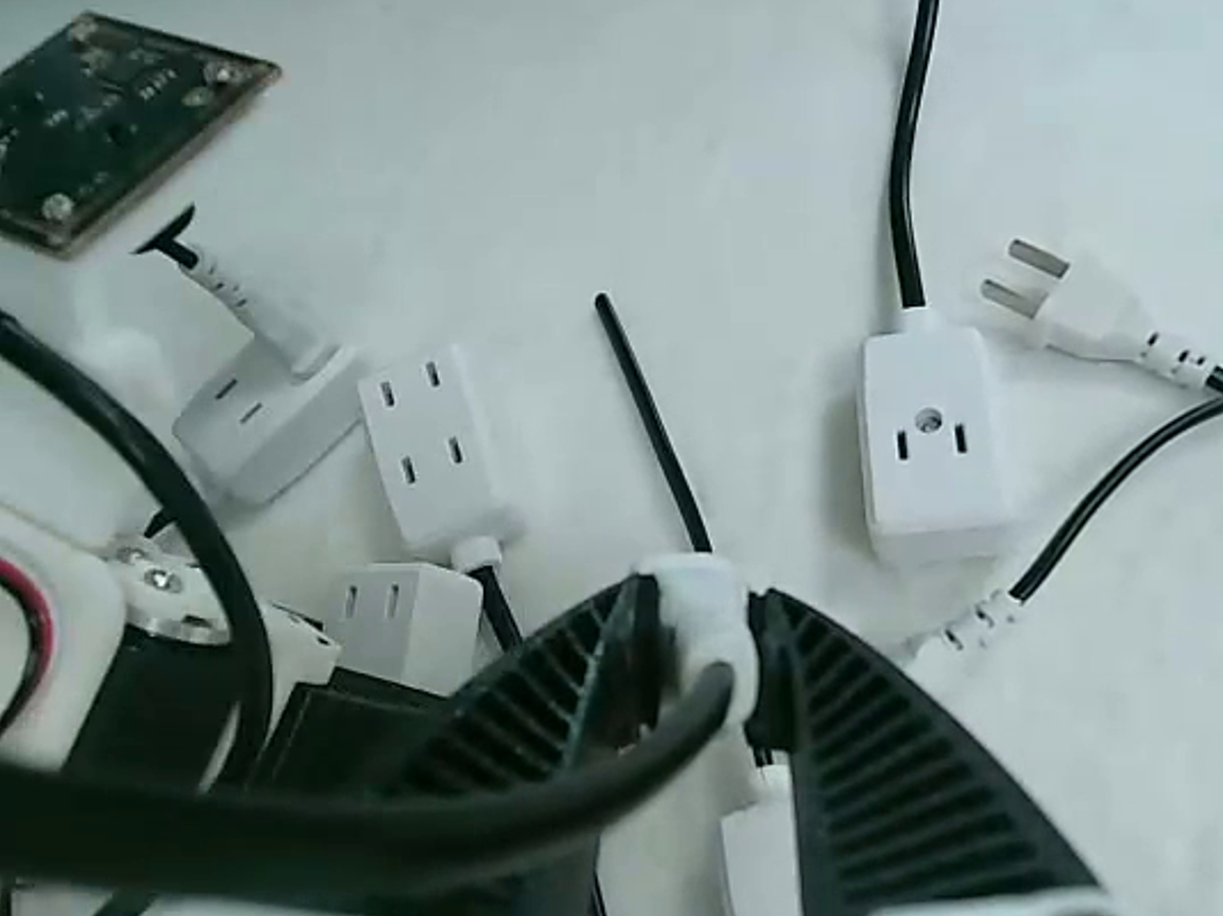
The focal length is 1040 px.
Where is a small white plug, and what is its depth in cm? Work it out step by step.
Pixel: (1079, 308)
Edges: (1089, 358), (1111, 276)
Apparent size = sqrt((1111 - 1089)^2 + (358 - 276)^2) = 85 px
True size: about 1.8 cm
Depth = focal length * true size / apparent size = 1040 * 1.8 / 85 = 22.0 cm
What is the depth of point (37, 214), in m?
0.34
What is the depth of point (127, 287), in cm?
31.9
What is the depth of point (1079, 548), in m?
0.21
